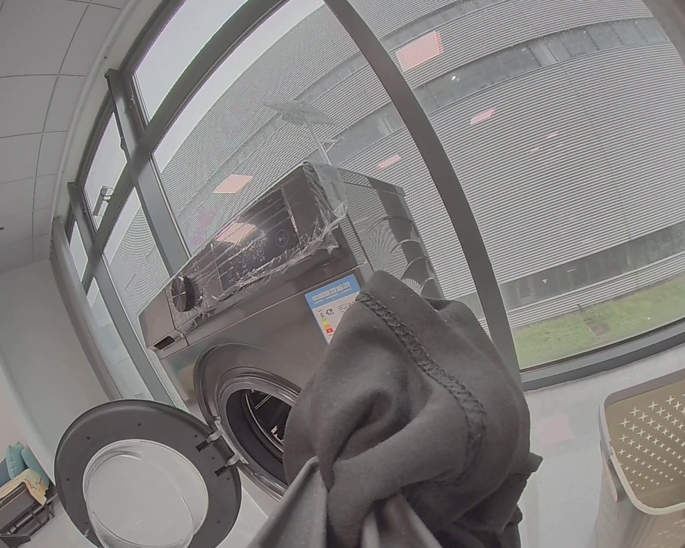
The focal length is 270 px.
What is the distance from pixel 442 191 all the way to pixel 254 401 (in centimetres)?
79.7

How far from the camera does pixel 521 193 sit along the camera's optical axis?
2.603 ft

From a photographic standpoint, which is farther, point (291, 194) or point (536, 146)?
point (536, 146)

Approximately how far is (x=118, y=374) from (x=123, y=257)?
1.560m

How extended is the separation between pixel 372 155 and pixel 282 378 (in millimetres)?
852

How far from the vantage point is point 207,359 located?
0.443 m

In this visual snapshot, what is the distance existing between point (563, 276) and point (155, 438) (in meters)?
1.295

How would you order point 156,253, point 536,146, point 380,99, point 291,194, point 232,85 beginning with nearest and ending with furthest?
point 291,194, point 536,146, point 380,99, point 232,85, point 156,253

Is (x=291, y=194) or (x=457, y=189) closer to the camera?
(x=291, y=194)

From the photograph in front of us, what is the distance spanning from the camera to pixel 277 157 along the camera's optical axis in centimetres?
113.0

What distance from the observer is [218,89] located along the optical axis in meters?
1.206

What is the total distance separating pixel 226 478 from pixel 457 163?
1.141m

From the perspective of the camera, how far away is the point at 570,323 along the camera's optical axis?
2.635 ft

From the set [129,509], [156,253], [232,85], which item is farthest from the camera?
[156,253]

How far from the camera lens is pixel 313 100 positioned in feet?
3.278

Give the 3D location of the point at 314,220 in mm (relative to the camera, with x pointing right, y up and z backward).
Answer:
(-27, 53, -263)

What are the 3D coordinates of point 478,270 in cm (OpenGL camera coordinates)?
(43.0, 2.2, -79.5)

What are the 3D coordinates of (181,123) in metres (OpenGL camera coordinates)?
(-0.953, 0.942, -1.373)

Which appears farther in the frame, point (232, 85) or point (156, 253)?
point (156, 253)

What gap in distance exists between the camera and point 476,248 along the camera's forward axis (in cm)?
78.5

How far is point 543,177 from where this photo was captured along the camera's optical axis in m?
0.748

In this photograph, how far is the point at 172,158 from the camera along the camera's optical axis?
4.796 feet

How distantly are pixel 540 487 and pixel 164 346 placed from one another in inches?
39.70
